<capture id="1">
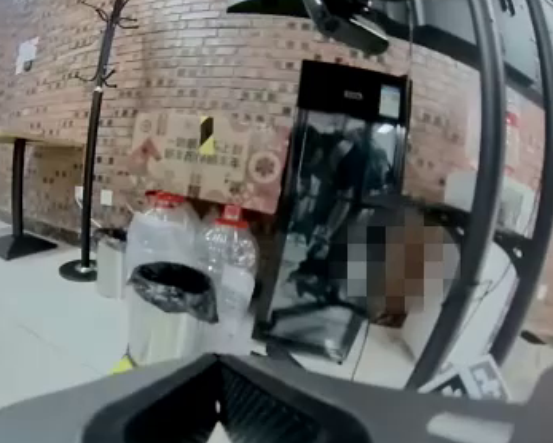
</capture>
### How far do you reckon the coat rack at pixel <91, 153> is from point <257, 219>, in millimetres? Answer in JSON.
{"estimate_mm": 865}

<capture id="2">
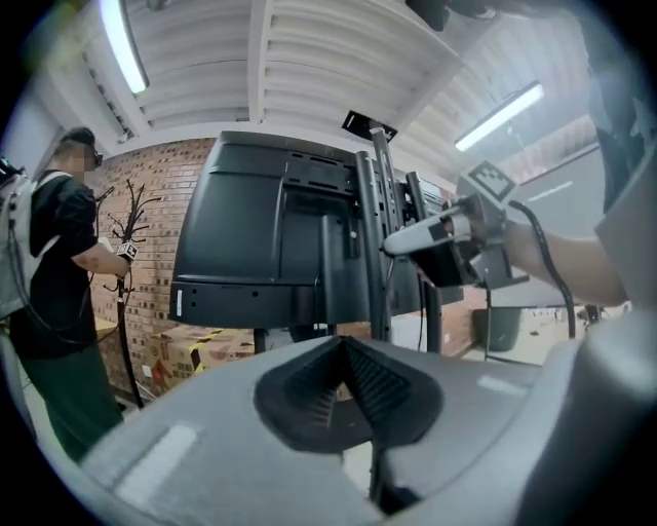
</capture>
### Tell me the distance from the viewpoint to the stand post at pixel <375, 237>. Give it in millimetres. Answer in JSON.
{"estimate_mm": 356}

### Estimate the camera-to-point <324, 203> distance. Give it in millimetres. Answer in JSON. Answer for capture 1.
{"estimate_mm": 785}

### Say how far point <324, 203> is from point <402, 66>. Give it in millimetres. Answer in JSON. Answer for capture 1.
{"estimate_mm": 931}

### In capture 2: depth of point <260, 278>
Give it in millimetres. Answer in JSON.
{"estimate_mm": 355}

